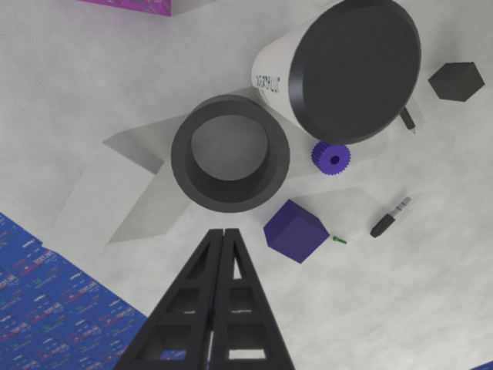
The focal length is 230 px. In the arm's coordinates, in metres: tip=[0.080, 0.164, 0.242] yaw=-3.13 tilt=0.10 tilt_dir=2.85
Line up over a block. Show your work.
Block: at (295, 232)
Where the gripper would land: (223, 141)
Error right in the image ≈ 0.070 m
Error up in the image ≈ -0.092 m
Image right, in the arm's axes = (cos(yaw), sin(yaw)) = (cos(-3.13), sin(-3.13)) = (-1.000, -0.012)
Image up, in the arm's axes = (-sin(yaw), cos(yaw)) = (0.012, -1.000)
Move = error right × image right + error up × image up = 0.070 × (-1.000, -0.012) + (-0.092) × (0.012, -1.000) = (-0.071, 0.091) m
Goal = tip + move = (0.080, 0.164) + (-0.071, 0.091) = (0.009, 0.255) m
Length of the move = √((-0.071)² + 0.091²) = 0.115 m
Lined up before the move (within 0.02 m)? 0.115 ≥ 0.02, so no
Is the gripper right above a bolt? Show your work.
Bolt: at (337, 239)
Where the gripper would land: (223, 141)
Error right in the image ≈ 0.136 m
Error up in the image ≈ -0.132 m
Image right, in the arm's axes = (cos(yaw), sin(yaw)) = (cos(-3.13), sin(-3.13)) = (-1.000, -0.012)
Image up, in the arm's axes = (-sin(yaw), cos(yaw)) = (0.012, -1.000)
Move = error right × image right + error up × image up = 0.136 × (-1.000, -0.012) + (-0.132) × (0.012, -1.000) = (-0.138, 0.130) m
Goal = tip + move = (0.080, 0.164) + (-0.138, 0.130) = (-0.058, 0.294) m
Length of the move = √((-0.138)² + 0.130²) = 0.190 m
Lined up (within 0.02 m)? 0.190 ≥ 0.02, so no
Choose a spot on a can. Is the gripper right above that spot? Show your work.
Can: at (342, 70)
Where the gripper would land: (223, 141)
Error right in the image ≈ 0.048 m
Error up in the image ≈ 0.060 m
Image right, in the arm's axes = (cos(yaw), sin(yaw)) = (cos(-3.13), sin(-3.13)) = (-1.000, -0.012)
Image up, in the arm's axes = (-sin(yaw), cos(yaw)) = (0.012, -1.000)
Move = error right × image right + error up × image up = 0.048 × (-1.000, -0.012) + 0.060 × (0.012, -1.000) = (-0.047, -0.061) m
Goal = tip + move = (0.080, 0.164) + (-0.047, -0.061) = (0.033, 0.103) m
Length of the move = √((-0.047)² + (-0.061)²) = 0.077 m
Lined up (within 0.02 m)? 0.077 ≥ 0.02, so no
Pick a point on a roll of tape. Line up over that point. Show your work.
Roll of tape: at (236, 190)
Where the gripper would land: (223, 141)
Error right in the image ≈ 0.011 m
Error up in the image ≈ -0.043 m
Image right, in the arm's axes = (cos(yaw), sin(yaw)) = (cos(-3.13), sin(-3.13)) = (-1.000, -0.012)
Image up, in the arm's axes = (-sin(yaw), cos(yaw)) = (0.012, -1.000)
Move = error right × image right + error up × image up = 0.011 × (-1.000, -0.012) + (-0.043) × (0.012, -1.000) = (-0.012, 0.043) m
Goal = tip + move = (0.080, 0.164) + (-0.012, 0.043) = (0.068, 0.207) m
Length of the move = √((-0.012)² + 0.043²) = 0.045 m
Lined up before the move (within 0.02 m)? 0.045 ≥ 0.02, so no
